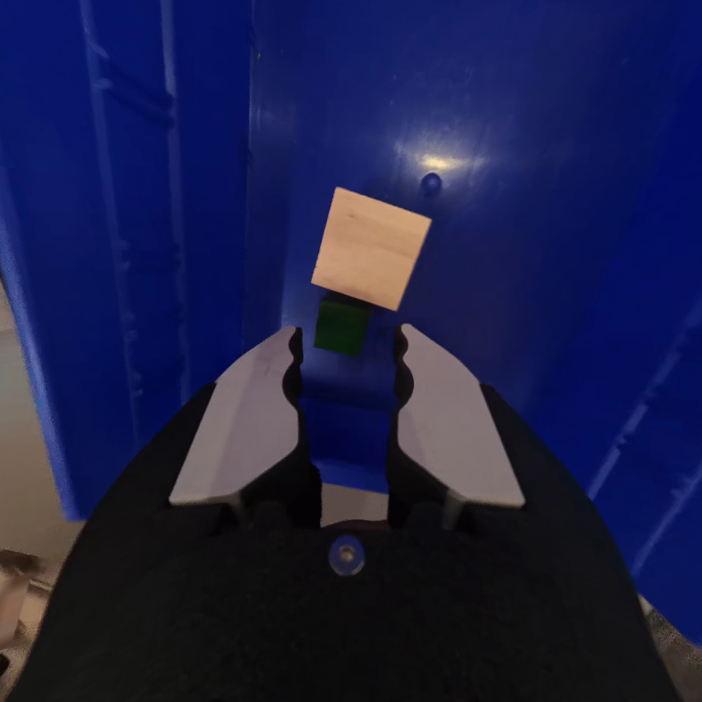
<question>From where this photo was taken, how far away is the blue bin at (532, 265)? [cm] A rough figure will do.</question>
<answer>15 cm</answer>
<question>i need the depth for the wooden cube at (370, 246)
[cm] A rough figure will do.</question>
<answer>12 cm</answer>
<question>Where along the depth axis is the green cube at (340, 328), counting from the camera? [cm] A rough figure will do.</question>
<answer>14 cm</answer>
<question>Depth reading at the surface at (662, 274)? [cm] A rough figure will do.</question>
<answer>12 cm</answer>
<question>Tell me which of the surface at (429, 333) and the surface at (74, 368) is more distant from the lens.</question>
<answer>the surface at (429, 333)</answer>
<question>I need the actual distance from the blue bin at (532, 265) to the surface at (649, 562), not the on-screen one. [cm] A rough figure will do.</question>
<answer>13 cm</answer>
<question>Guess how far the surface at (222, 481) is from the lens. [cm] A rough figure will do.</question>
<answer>6 cm</answer>
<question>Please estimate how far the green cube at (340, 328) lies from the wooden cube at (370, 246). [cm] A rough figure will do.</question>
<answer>4 cm</answer>
